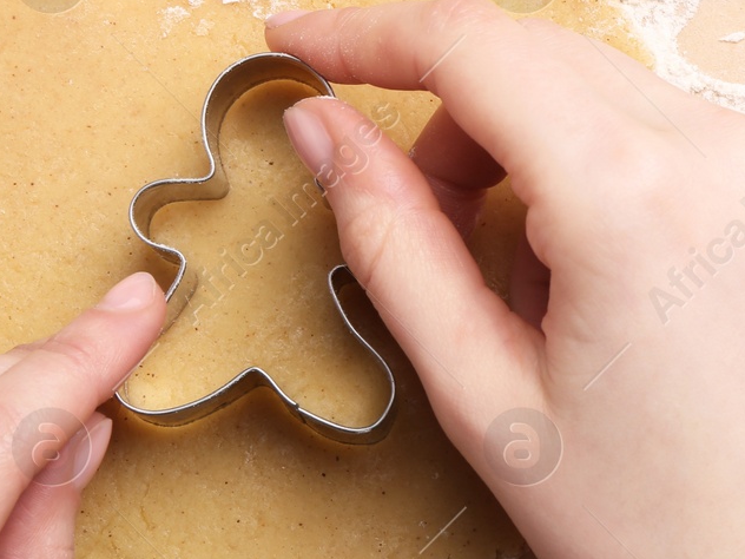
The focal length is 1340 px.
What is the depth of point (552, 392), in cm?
21.8
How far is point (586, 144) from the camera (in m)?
0.22
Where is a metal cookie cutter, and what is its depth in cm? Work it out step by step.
Position in the image: (186, 277)
Endpoints: (217, 77), (315, 432)
Apparent span = √((315 − 217)² + (432 − 77)²) = 368 px
Actual span ≈ 7.1 cm
Depth = focal length × actual span ÷ apparent span = 1340 × 7.1 ÷ 368 = 25.9 cm
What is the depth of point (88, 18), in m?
0.27
